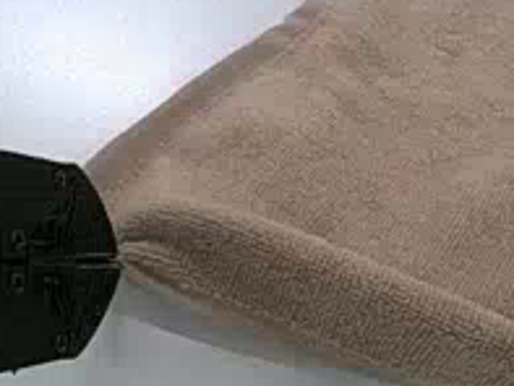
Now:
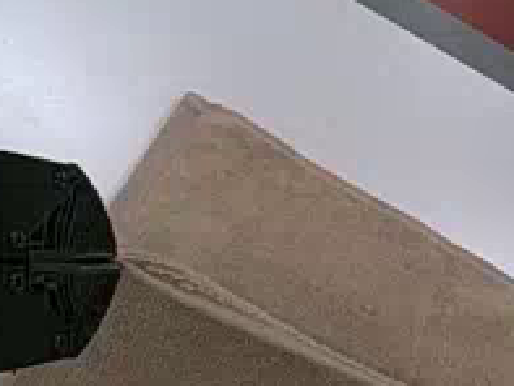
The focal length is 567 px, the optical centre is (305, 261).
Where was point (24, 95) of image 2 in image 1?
out of view
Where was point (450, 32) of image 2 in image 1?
out of view
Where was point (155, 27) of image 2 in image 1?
out of view
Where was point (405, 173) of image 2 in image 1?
out of view
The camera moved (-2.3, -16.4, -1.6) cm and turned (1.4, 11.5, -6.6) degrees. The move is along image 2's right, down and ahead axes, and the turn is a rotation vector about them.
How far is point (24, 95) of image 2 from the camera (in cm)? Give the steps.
Same point in image 1: out of view, so can't triangulate
Depth ~ 31.1 cm
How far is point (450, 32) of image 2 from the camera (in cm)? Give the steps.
Same point in image 1: out of view, so can't triangulate
Depth ~ 199.0 cm
